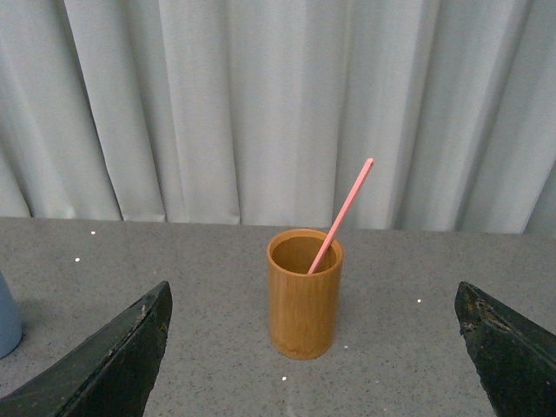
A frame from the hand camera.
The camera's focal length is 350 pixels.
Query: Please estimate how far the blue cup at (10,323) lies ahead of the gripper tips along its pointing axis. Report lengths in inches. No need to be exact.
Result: around 8 in
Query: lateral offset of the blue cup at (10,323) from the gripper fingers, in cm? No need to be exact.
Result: 32 cm left
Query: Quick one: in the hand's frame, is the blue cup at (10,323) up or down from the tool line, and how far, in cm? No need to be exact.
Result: 24 cm down
